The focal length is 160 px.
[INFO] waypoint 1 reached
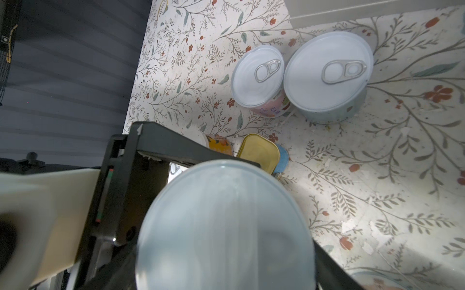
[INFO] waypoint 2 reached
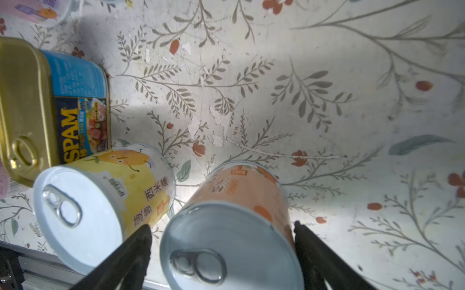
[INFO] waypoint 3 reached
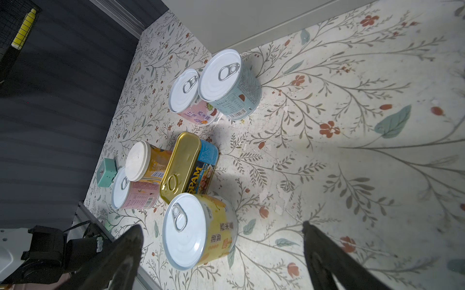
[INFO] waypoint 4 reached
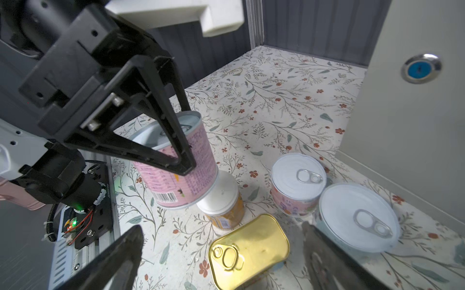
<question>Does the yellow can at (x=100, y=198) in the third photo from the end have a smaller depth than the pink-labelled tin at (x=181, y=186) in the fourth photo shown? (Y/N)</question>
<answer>Y.</answer>
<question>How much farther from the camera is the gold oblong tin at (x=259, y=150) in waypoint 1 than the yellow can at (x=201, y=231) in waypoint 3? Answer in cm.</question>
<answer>3.5 cm.</answer>
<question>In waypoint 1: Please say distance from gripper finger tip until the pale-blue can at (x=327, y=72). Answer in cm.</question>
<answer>16.6 cm.</answer>
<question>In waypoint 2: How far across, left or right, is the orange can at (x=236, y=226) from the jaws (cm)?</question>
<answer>0.7 cm right.</answer>
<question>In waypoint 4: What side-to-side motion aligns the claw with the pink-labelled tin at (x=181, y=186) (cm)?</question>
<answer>3.6 cm left.</answer>
